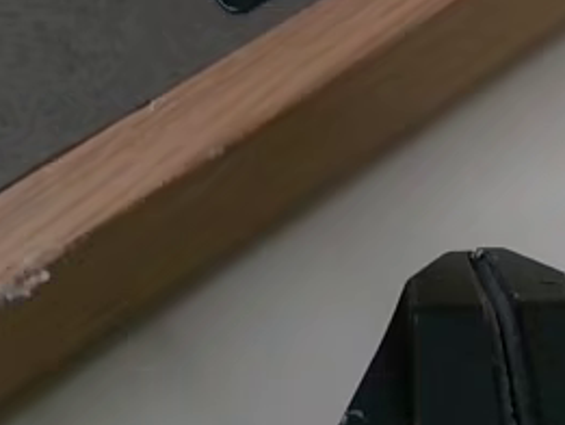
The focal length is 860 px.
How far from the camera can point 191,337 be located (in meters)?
0.112

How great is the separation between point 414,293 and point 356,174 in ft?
0.128

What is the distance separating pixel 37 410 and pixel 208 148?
0.041 metres

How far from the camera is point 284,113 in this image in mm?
96

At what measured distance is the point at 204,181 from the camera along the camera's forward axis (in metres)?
0.096

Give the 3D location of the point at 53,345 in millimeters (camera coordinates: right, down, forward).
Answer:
(-25, 15, 100)

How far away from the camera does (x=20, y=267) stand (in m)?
0.089

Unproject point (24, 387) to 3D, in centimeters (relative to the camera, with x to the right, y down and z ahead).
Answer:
(-3.2, 2.2, 11.1)

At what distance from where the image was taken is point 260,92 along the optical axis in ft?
0.316

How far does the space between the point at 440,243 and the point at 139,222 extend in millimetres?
42

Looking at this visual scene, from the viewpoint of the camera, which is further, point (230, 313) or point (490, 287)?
point (230, 313)

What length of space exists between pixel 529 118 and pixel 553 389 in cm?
6.5

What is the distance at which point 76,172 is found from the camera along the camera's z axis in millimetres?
94

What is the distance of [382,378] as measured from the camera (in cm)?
7.4

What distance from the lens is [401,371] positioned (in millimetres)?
74

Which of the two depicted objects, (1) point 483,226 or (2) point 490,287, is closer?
(2) point 490,287

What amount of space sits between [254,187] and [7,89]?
0.098 feet

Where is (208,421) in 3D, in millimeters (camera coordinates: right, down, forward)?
(-9, 26, 108)

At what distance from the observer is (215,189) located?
98mm
